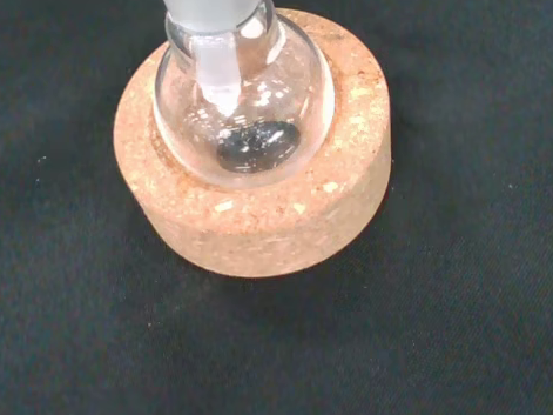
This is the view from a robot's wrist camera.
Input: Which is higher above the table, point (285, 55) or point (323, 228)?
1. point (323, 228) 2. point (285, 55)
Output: 2
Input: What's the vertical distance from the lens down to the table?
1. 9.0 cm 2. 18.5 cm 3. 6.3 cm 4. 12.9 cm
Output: 2
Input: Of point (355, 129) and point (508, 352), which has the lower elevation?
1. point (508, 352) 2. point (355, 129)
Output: 1
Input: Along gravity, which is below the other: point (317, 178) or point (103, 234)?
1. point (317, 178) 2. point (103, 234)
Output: 2
